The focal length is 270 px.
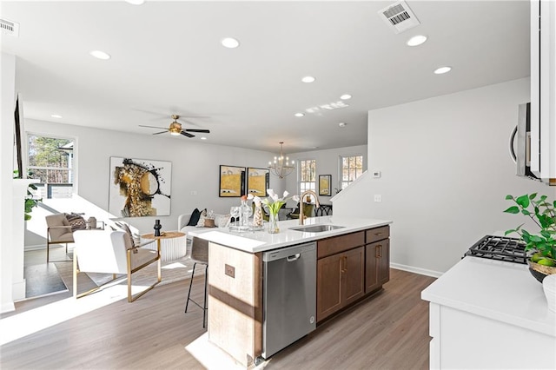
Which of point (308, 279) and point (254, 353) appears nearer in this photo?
point (254, 353)

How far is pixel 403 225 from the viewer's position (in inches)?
165

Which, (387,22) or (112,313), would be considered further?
(112,313)

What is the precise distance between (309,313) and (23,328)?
2.55m

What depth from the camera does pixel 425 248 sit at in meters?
3.98

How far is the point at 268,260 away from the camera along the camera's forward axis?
6.16 feet

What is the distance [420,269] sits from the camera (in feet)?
13.2

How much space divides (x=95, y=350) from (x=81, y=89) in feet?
10.8

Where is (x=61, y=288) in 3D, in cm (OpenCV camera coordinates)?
(-269, 129, 331)

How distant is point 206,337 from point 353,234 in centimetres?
165

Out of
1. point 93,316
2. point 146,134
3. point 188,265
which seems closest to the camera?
point 93,316

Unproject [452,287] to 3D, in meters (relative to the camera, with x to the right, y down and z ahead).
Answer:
(0.73, 0.43, 1.12)

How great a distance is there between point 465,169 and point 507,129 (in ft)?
2.15

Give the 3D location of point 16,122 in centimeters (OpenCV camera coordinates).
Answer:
(-324, -78, 329)

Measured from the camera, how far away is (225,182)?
27.5ft

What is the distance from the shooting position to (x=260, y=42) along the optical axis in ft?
8.02

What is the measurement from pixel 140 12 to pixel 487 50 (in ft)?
10.3

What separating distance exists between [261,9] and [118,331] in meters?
2.91

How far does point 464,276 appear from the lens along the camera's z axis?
4.05 feet

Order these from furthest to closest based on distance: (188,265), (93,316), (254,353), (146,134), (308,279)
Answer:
1. (146,134)
2. (188,265)
3. (93,316)
4. (308,279)
5. (254,353)

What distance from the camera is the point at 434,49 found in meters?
2.56

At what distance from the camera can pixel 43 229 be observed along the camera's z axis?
5512mm
